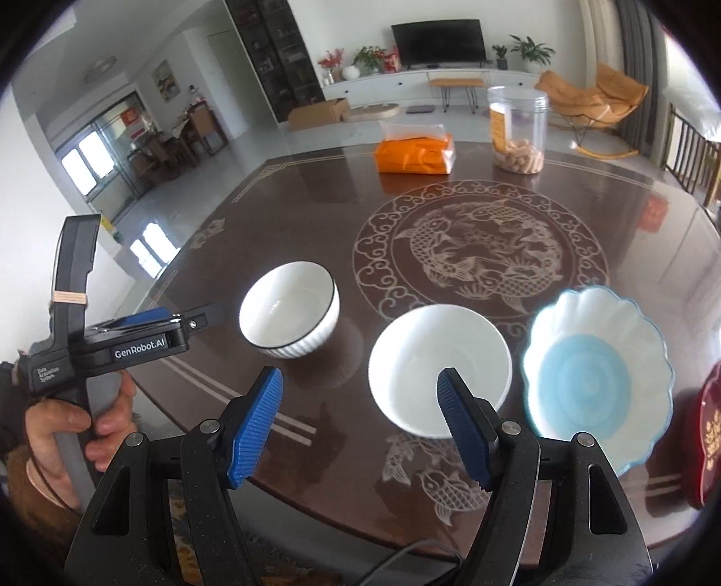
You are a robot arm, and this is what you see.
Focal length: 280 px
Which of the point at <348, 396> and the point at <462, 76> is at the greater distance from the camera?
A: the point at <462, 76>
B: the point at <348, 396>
A
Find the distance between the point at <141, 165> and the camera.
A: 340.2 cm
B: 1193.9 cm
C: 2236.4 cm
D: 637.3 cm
A
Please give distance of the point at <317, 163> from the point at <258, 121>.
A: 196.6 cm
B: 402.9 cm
B
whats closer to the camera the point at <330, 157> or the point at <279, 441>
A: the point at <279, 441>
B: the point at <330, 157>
A
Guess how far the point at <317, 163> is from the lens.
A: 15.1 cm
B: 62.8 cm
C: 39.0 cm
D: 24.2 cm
B
